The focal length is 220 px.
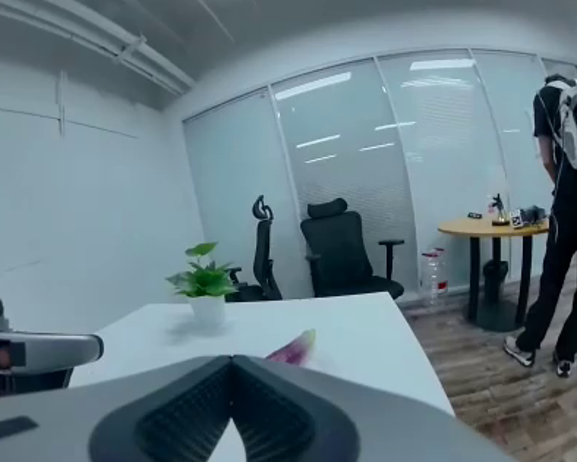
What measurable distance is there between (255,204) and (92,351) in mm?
1615

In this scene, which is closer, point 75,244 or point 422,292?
point 75,244

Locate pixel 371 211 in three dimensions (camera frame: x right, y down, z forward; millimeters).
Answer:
(788, -185, 2133)

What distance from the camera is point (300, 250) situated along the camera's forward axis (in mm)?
2304

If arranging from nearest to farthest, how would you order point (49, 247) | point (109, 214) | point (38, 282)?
1. point (38, 282)
2. point (49, 247)
3. point (109, 214)

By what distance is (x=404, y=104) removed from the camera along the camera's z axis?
1.995 meters

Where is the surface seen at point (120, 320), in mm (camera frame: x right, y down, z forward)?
(-610, 329, 627)

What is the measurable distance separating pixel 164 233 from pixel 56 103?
64.58 inches

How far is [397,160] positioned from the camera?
2.051 m

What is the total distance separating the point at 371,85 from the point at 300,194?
1308 mm

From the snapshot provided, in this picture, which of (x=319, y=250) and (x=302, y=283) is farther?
(x=302, y=283)

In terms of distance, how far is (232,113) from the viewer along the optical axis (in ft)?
7.799

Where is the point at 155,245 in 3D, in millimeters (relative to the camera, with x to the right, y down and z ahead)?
(-1341, 133, 1991)

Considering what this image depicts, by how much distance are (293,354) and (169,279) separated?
1.150 ft

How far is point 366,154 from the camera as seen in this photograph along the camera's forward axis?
2.107 meters

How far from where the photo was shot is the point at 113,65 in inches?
68.19

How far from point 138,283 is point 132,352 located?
1.621 meters

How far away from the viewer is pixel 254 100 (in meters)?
2.310

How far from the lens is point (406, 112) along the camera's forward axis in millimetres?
1997

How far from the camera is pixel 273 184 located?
2.334 meters

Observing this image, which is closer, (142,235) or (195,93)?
(142,235)

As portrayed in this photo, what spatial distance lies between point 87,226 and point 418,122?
306.7 cm

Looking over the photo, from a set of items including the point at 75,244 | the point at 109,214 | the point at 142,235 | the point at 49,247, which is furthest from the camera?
the point at 142,235
